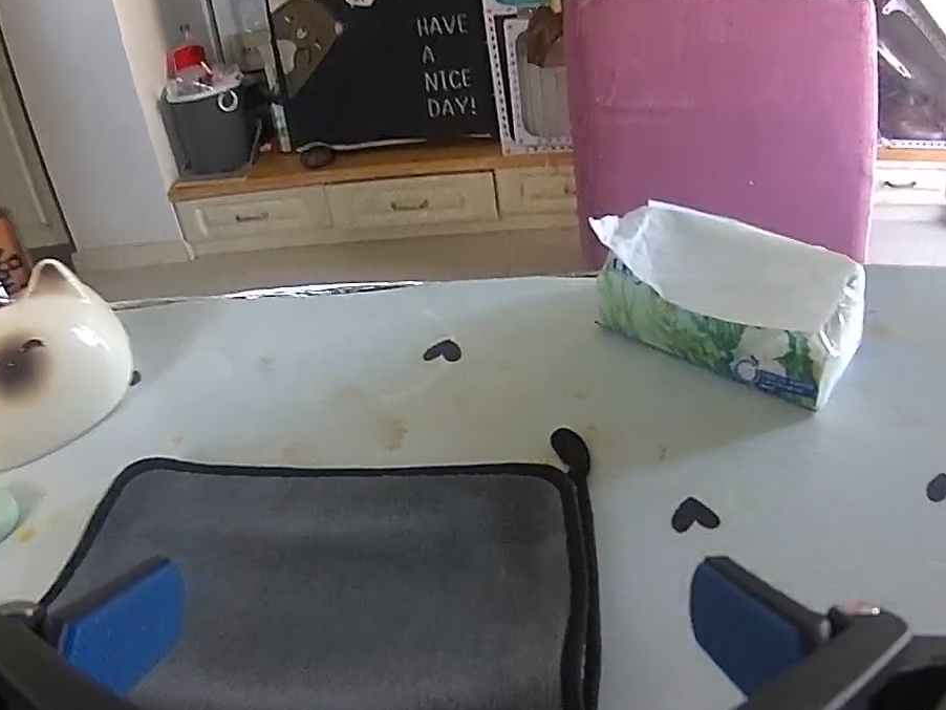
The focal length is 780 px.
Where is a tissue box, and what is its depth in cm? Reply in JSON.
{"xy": [755, 307], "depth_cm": 42.6}
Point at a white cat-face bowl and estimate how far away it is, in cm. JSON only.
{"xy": [9, 383], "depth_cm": 47.7}
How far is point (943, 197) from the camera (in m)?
1.912
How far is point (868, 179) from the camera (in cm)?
167.5
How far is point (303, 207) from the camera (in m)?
2.153
